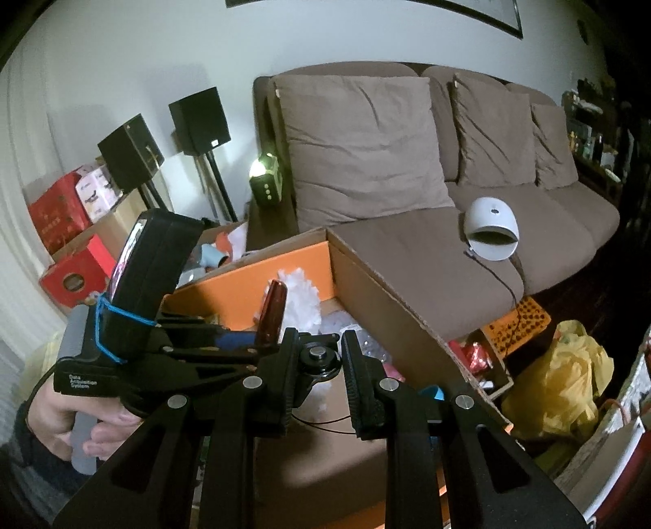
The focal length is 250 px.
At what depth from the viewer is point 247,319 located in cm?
33.6

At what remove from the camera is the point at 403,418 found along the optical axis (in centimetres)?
6.3

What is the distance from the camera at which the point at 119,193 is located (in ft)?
2.160

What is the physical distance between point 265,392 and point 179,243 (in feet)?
0.250

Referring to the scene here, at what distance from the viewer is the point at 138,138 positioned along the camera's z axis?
0.562 m

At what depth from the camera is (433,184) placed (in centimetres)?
75.3

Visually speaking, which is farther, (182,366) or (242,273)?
(242,273)

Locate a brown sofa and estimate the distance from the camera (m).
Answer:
(366, 154), 0.690 m

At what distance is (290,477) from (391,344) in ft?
0.566

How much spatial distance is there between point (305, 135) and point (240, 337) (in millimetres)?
661

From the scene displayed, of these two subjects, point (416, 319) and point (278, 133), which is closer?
point (416, 319)

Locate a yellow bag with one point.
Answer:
(565, 382)

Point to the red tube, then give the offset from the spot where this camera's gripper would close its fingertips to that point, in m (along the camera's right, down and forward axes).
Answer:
(274,311), offset (-0.038, -0.003, 0.070)

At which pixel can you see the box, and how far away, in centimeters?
[378, 293], 25.3 centimeters

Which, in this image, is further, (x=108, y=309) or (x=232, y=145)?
(x=232, y=145)

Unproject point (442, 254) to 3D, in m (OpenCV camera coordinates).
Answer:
(0.321, -0.039, 0.595)

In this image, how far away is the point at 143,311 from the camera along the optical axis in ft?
0.315

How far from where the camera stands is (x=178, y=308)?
0.285 metres

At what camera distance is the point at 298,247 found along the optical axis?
327mm

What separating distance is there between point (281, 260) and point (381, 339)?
15.7 cm

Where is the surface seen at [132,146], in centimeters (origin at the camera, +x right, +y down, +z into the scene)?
(-57.0, -37.9, 53.8)
